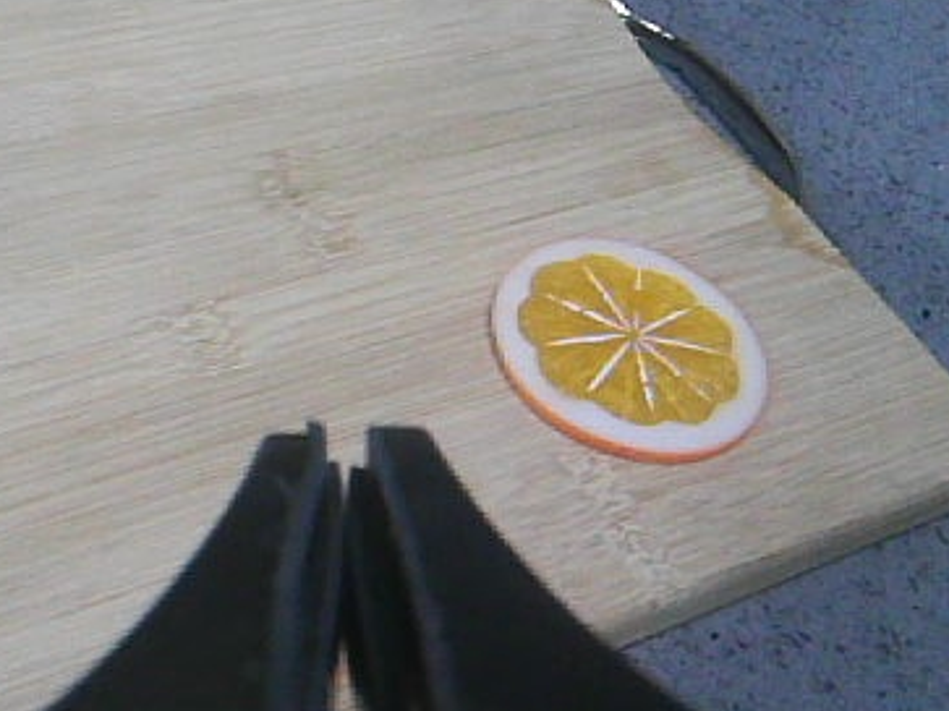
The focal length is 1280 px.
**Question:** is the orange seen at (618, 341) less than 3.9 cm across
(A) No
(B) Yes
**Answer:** A

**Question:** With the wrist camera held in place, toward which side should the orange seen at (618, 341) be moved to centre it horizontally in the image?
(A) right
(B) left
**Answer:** B

